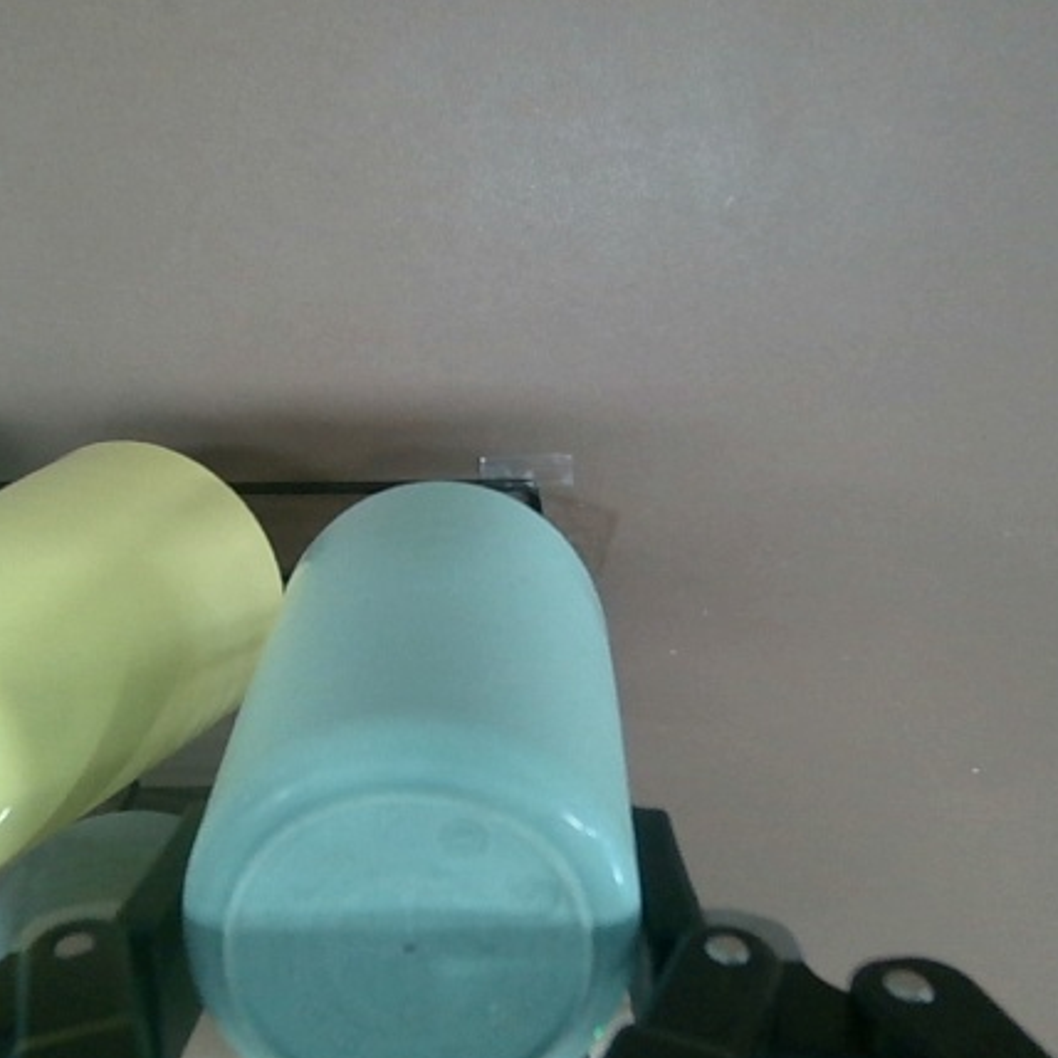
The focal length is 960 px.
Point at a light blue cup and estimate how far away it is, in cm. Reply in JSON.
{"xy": [411, 891], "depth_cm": 10.9}
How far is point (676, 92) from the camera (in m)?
0.293
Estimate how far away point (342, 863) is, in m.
0.109
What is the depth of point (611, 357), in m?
0.310
